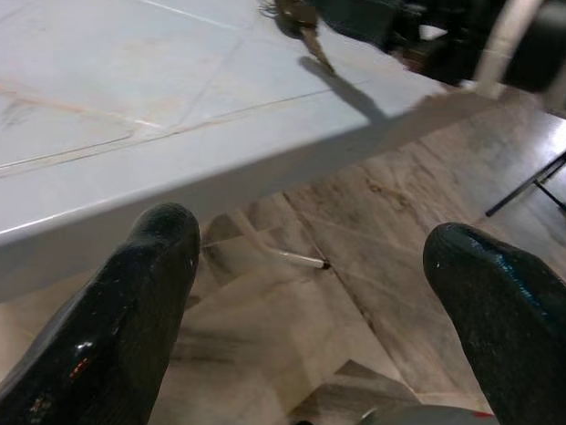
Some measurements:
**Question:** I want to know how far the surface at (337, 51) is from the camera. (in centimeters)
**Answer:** Depth: 27.5 centimeters.

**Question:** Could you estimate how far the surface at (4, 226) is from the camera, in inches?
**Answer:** Somewhere near 5.6 inches.

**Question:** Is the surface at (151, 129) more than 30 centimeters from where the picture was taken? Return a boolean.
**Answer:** false

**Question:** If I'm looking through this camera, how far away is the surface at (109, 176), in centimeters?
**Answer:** Somewhere near 16.6 centimeters.

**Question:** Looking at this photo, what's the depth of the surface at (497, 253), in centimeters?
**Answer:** 7.7 centimeters, roughly.

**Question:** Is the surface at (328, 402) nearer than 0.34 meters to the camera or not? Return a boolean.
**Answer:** false

